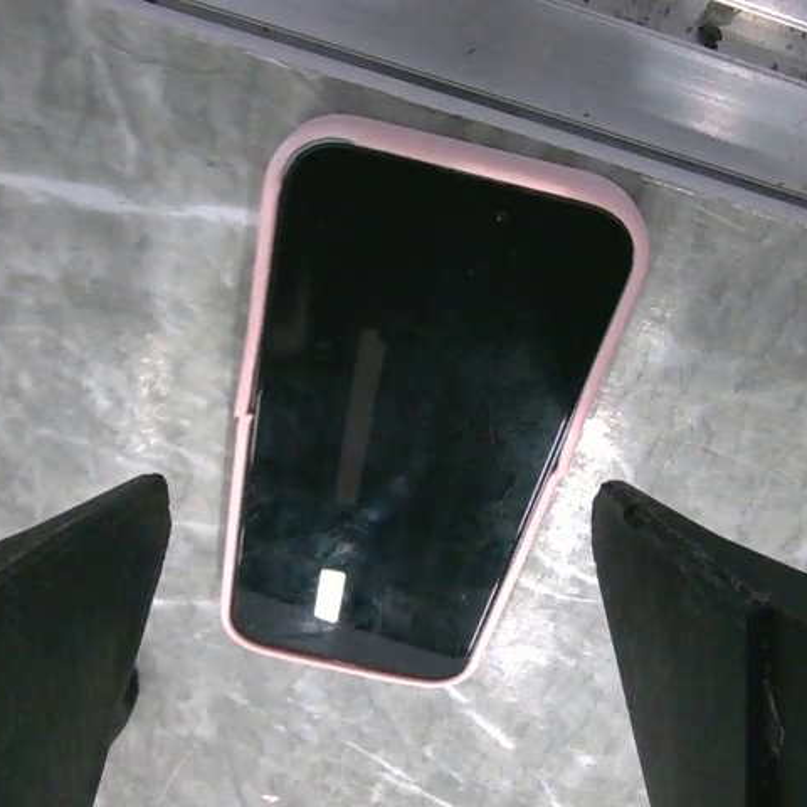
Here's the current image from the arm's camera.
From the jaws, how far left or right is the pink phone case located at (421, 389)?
Right: 0.3 inches
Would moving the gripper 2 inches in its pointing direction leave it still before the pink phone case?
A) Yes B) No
B
